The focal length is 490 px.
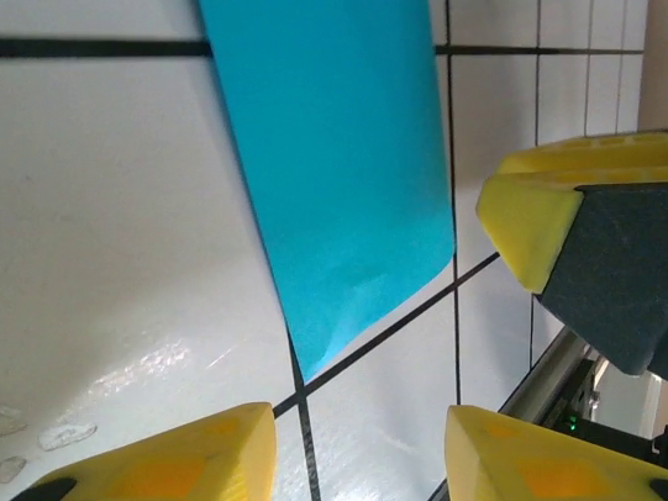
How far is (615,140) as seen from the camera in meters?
0.174

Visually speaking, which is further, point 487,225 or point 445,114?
point 445,114

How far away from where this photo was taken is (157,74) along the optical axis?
105 mm

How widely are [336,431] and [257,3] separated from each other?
0.134m

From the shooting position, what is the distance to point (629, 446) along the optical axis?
33.4 cm

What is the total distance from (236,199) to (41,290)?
0.048m

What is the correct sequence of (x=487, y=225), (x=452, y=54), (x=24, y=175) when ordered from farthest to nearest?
1. (x=452, y=54)
2. (x=487, y=225)
3. (x=24, y=175)

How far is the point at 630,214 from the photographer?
12.2 centimetres

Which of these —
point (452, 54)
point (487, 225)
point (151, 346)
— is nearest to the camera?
point (151, 346)

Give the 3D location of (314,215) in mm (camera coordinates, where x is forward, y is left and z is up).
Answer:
(146, 6, 10)

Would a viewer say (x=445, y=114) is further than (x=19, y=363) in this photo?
Yes

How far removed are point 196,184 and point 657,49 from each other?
570 millimetres

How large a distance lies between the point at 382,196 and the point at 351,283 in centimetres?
3.2

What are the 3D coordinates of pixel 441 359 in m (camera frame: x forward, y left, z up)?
(0.222, -0.049, -0.050)

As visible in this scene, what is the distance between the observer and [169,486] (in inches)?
2.84

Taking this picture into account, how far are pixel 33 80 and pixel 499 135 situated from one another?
20.2 centimetres

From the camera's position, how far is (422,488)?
22.5 cm

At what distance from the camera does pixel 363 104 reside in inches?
6.14

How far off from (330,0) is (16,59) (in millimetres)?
85

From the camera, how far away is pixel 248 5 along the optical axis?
0.119 metres

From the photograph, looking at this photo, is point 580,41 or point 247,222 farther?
point 580,41

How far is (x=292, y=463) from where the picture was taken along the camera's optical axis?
153 millimetres

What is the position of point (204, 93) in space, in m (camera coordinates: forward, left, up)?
(0.114, 0.030, 0.036)
